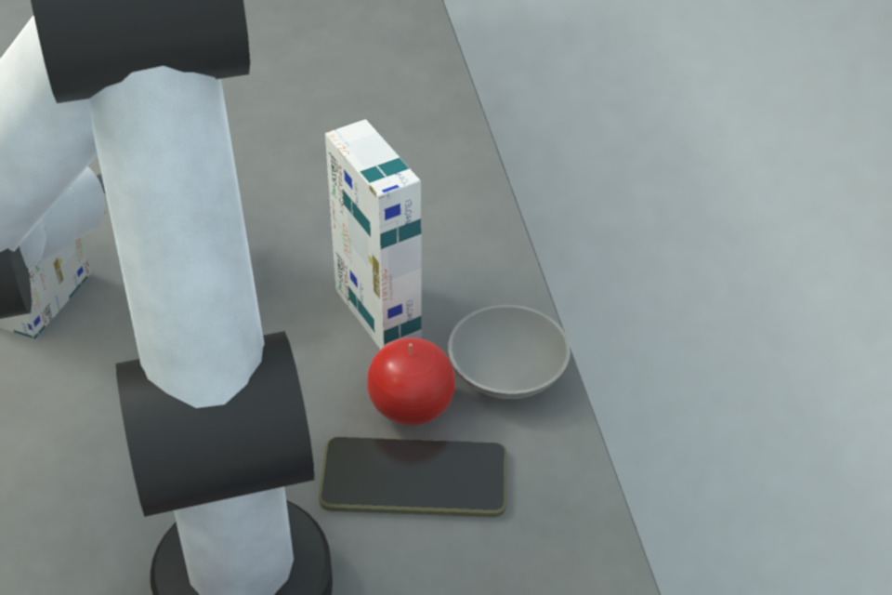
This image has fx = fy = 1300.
**Depth of the bowl at <508, 350> from the viewer in millimeters? Spell it out.**
One thousand one hundred sixteen millimetres

**Is the distance from the camera to the phone at <413, 477> smaller than the distance from the camera to the spot at <793, 231>?**
Yes

**From this vantage point, how far off is the box at <375, 232> in millimeters? Spell it out.**
One thousand twenty-seven millimetres

**The spot at <408, 443> is how far from the camera in millimeters? Spell it out.**
One thousand thirty-seven millimetres

